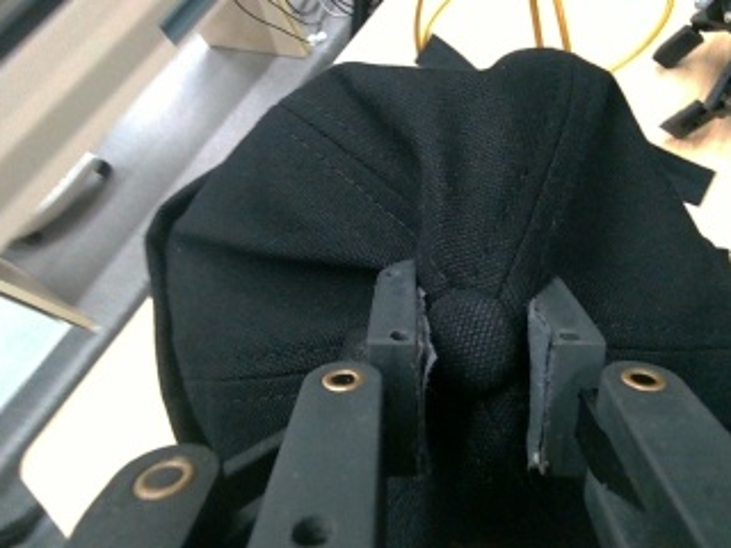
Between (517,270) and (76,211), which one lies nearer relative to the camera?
(517,270)

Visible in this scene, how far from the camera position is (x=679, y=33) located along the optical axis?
1.383ft

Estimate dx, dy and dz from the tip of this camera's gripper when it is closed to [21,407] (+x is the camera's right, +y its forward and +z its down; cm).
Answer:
(-98.9, 137.7, 37.2)

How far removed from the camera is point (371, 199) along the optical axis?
0.436 ft

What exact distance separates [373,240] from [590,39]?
530 millimetres

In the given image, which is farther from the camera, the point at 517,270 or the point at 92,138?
the point at 92,138

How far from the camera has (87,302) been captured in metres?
1.586

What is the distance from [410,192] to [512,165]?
0.027 m

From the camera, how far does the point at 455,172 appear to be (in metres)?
0.118

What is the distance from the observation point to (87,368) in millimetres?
1462

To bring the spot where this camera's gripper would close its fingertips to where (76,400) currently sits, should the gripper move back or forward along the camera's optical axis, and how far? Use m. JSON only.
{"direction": "forward", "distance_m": 0.450}

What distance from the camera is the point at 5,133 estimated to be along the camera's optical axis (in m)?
1.225

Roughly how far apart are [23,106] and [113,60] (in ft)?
0.812

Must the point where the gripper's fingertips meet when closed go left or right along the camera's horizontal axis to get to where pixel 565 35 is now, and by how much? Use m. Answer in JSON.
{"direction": "right", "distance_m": 0.201}

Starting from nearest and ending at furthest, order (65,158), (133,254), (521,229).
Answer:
(521,229), (65,158), (133,254)

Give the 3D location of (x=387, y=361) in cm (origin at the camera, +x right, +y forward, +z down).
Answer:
(0.4, 8.0, 1.4)

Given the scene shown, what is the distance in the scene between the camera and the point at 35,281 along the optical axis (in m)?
1.703

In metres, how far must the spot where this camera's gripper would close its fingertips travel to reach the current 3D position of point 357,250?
0.030

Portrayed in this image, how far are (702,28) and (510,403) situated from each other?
0.470m

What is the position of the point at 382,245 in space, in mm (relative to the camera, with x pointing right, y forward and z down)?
(5, 124, -7)

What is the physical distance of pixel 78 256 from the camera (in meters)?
1.722

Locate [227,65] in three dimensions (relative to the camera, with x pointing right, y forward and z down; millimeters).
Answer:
(-531, 1971, -813)

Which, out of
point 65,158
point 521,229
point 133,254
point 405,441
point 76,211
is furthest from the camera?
point 76,211

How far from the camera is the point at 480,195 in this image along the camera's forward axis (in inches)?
4.41

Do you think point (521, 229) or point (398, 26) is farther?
point (398, 26)

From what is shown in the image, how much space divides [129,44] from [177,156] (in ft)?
1.550

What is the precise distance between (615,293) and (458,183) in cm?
4.6
